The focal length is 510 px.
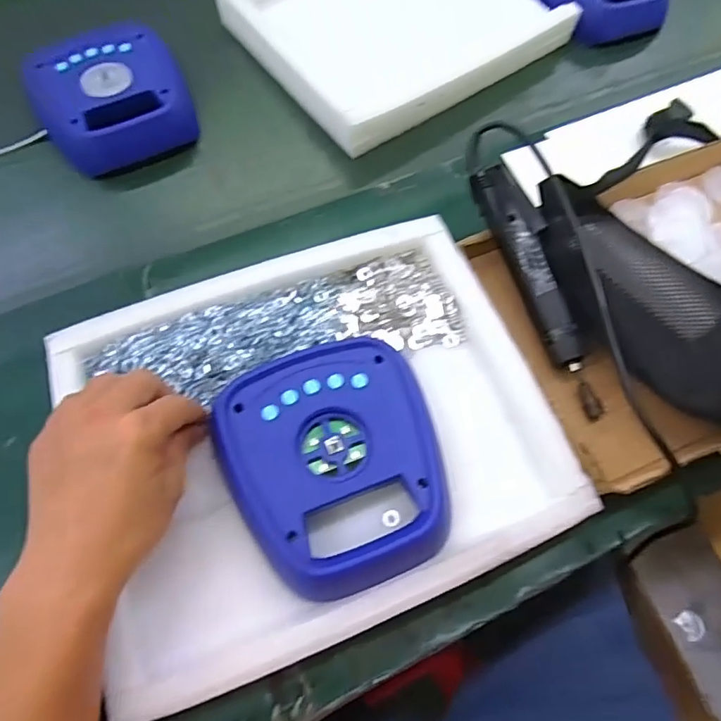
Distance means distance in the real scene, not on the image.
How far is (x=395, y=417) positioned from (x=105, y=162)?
413 mm

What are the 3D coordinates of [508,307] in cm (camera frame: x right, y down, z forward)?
(13.7, -4.9, 47.4)

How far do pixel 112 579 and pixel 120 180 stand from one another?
43.0 cm

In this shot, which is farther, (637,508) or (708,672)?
(708,672)

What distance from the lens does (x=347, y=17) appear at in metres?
0.635

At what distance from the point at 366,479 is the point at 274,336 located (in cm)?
14.6

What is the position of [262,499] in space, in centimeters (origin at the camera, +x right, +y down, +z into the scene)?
(-6.7, 9.5, 35.1)

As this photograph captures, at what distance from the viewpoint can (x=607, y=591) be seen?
0.566m

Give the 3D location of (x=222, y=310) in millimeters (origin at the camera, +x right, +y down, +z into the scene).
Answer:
(-117, -43, 437)

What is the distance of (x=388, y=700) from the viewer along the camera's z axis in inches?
21.11

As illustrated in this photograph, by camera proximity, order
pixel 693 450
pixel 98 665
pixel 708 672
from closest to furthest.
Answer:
pixel 98 665
pixel 693 450
pixel 708 672

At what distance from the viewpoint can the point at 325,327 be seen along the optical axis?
445 millimetres

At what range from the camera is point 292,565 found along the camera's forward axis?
0.335 m

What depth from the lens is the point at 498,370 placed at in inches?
16.81

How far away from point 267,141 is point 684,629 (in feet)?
3.361

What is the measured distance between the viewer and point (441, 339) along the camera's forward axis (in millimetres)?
451

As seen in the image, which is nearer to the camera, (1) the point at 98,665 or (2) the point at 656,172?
(1) the point at 98,665

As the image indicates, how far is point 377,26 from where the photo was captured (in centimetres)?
63.9

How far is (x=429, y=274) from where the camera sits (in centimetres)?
47.2

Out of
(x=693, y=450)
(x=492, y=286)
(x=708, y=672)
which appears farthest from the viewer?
(x=708, y=672)

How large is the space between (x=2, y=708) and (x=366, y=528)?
22.9 centimetres

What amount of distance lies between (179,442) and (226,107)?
0.429 m

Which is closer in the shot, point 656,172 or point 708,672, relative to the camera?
point 656,172
